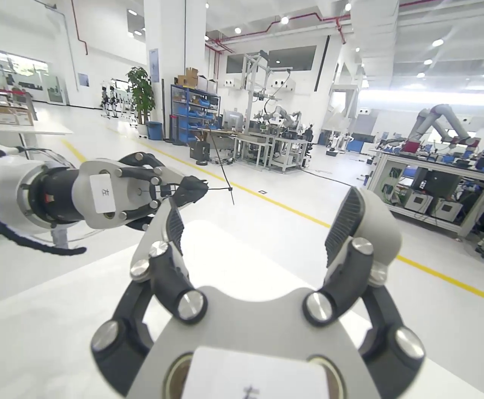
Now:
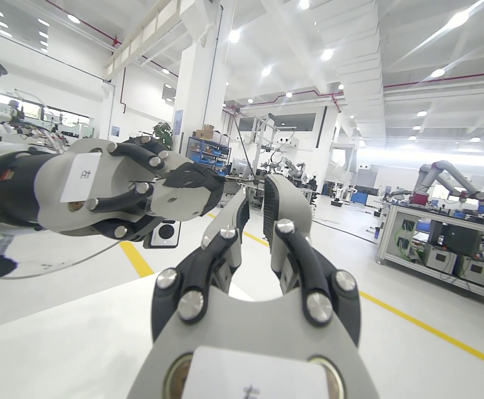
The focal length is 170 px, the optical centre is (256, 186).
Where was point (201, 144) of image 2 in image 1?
[186, 93]
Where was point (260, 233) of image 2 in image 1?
[256, 186]
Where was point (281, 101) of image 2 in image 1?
[275, 30]
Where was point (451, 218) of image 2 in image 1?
[436, 165]
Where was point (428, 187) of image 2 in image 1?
[422, 134]
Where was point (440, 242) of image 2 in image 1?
[421, 187]
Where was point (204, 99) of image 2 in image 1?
[180, 31]
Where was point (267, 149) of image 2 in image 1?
[260, 97]
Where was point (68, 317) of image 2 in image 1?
[104, 270]
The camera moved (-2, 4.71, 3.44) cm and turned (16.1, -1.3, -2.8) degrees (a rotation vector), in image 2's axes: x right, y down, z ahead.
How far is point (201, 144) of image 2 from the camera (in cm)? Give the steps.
Match in image 1: (186, 93)
Lens distortion: small
Corrected for the turn = (186, 93) rotated by (-16.1, 1.3, 2.8) degrees = (200, 146)
Parallax in y = 146 - 144 = 2 px, too small to triangulate
Estimated depth ≈ 536.4 cm
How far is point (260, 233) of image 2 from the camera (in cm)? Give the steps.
Match in image 1: (256, 186)
Lens distortion: small
Corrected for the turn = (256, 186) rotated by (-16.1, 1.3, 2.8) degrees = (259, 235)
Parallax in y = 235 - 233 = 2 px, too small to triangulate
Estimated depth ≈ 287.7 cm
